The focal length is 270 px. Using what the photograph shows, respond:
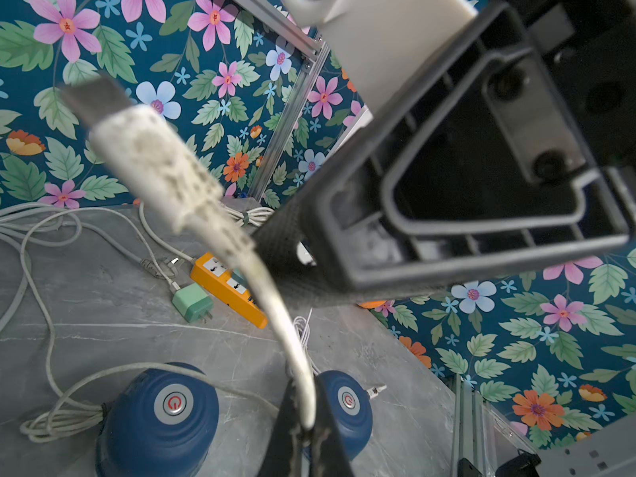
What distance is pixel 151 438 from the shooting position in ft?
0.614

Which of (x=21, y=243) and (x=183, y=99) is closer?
(x=21, y=243)

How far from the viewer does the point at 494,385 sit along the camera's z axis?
25.74 inches

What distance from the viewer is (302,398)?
0.243ft

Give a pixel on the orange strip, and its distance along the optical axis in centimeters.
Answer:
(230,289), 45.0 centimeters

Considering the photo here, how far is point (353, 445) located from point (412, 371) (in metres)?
0.367

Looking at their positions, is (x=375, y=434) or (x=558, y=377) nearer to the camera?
(x=375, y=434)

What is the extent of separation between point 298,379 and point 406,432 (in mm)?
509

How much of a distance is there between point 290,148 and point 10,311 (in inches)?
25.37

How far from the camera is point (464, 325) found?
659mm

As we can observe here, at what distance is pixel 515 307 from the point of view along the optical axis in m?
0.604

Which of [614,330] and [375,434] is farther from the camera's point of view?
[614,330]

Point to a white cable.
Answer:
[279,314]

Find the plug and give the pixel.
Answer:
[156, 165]

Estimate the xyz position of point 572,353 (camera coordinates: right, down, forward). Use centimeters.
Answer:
(53.1, 22.6, 57.2)

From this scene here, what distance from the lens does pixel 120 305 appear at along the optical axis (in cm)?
35.9

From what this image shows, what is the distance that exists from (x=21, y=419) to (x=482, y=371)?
2.655 feet

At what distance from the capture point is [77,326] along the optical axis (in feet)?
1.028

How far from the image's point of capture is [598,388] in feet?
1.845

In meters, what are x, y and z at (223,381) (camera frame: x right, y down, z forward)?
(-0.131, 0.183, 0.361)
